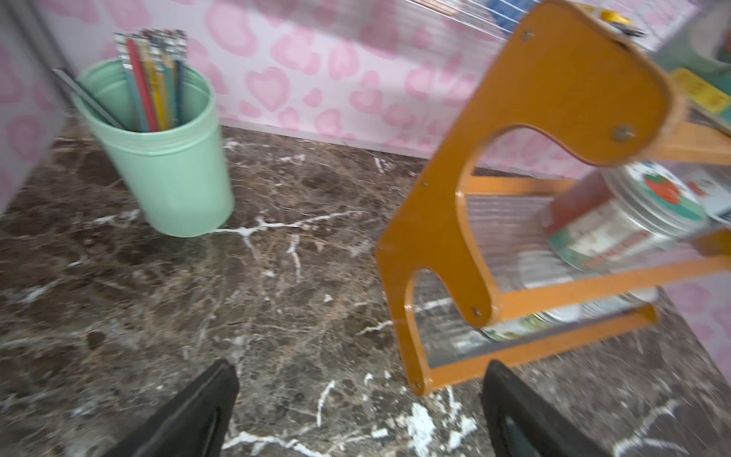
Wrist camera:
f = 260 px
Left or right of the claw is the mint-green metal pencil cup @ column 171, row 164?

left

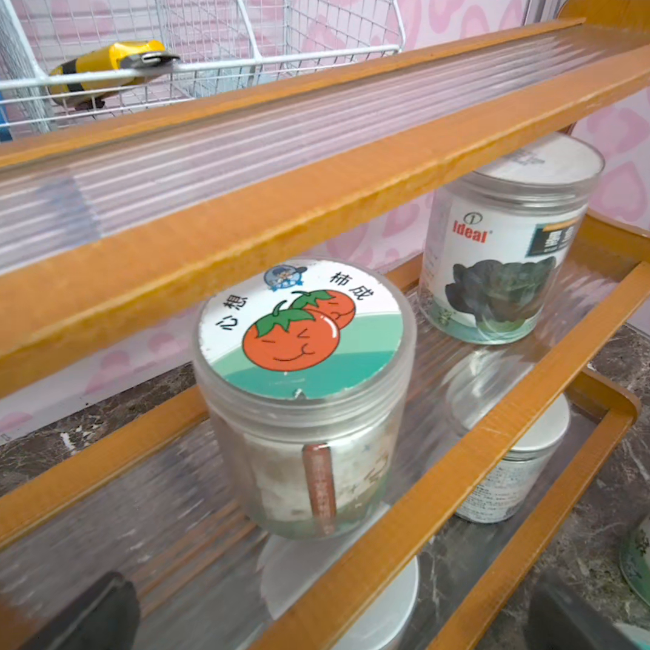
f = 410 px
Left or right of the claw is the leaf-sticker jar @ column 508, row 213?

right

